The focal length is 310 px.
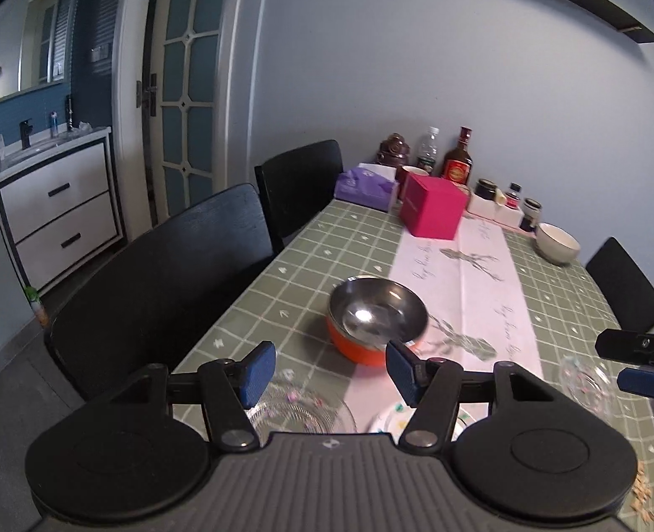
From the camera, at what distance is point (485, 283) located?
0.576 metres

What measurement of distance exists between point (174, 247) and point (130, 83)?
1504 mm

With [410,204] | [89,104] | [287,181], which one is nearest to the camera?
[287,181]

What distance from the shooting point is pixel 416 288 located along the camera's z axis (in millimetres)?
530

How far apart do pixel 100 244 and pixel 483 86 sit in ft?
6.441

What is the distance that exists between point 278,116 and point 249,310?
2.809ft

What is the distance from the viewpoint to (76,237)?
1.270 meters

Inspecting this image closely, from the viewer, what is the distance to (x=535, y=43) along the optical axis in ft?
2.051

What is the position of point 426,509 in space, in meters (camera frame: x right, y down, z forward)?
(0.017, 0.040, 0.039)

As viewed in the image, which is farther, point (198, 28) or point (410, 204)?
point (198, 28)

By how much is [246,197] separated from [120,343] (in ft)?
1.032

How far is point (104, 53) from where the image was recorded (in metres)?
1.051

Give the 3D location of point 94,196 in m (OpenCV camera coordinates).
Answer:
(-1.260, -0.382, 1.322)

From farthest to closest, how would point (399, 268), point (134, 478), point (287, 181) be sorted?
point (287, 181) > point (399, 268) > point (134, 478)

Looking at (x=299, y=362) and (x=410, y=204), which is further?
(x=410, y=204)

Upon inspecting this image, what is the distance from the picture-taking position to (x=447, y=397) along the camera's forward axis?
7.5cm

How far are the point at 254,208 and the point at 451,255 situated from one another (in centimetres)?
42.0

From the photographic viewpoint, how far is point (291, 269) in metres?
0.531

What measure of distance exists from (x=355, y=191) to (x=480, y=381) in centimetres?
73.4

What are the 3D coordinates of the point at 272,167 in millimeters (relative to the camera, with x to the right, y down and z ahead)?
(-111, -201, 612)

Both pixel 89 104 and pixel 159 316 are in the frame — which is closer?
pixel 159 316

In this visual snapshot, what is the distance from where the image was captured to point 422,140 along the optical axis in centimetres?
91.7

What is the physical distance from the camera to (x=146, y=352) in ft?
1.016
